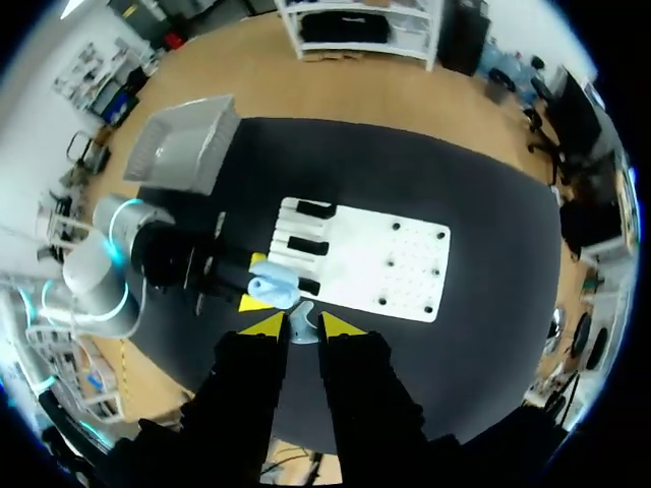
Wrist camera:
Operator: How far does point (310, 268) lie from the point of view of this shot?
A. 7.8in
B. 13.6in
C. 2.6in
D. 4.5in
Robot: B.
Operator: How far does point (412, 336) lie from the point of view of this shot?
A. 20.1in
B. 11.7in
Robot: B.
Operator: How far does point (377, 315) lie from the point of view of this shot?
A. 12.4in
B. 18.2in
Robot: A.
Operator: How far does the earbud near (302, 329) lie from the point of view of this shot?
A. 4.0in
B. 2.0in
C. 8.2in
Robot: A.
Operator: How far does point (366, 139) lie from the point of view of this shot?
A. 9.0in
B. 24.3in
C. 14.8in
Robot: C.
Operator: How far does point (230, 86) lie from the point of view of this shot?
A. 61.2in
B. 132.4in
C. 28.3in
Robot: A.
